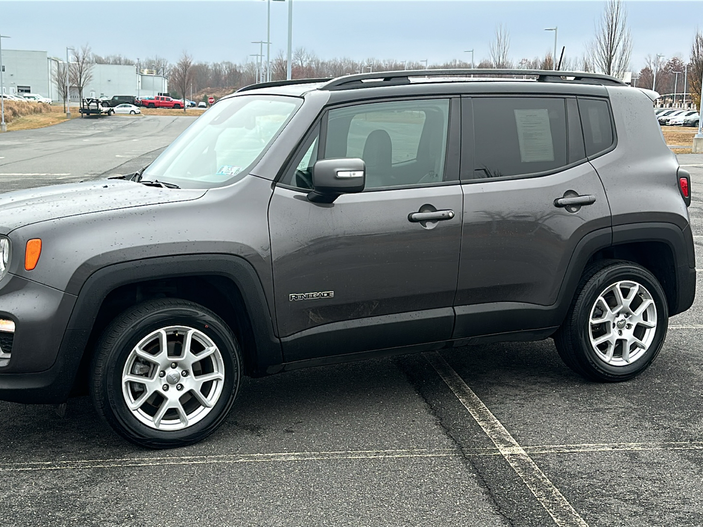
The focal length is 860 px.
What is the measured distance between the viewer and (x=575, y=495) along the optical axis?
13.0 feet

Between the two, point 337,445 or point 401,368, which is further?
point 401,368

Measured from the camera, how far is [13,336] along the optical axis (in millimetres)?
3991

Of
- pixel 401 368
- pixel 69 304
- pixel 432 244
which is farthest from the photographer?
pixel 401 368

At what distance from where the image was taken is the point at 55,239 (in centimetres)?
404

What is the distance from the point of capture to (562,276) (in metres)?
5.30

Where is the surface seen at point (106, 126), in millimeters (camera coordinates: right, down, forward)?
(-16259, -9100, 56746)

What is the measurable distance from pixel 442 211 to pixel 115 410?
206 centimetres

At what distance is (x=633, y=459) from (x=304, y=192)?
215 centimetres

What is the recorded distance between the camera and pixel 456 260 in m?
4.92

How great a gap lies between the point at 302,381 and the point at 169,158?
1673mm

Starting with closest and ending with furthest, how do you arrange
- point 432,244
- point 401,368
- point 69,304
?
point 69,304
point 432,244
point 401,368

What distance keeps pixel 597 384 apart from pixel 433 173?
183cm

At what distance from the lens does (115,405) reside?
4192 millimetres

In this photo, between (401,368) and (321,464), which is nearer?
(321,464)

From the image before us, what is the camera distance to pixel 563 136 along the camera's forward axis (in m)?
5.42

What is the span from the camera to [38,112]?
77.8m

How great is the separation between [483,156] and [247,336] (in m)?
1.75

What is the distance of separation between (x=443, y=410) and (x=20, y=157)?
2655 centimetres

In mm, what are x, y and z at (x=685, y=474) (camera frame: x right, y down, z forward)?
(1595, 1007, 4220)

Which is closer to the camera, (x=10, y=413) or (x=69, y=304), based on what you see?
(x=69, y=304)

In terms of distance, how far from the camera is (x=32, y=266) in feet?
13.1

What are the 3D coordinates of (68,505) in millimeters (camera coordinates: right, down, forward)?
(-1234, 1056, 3719)
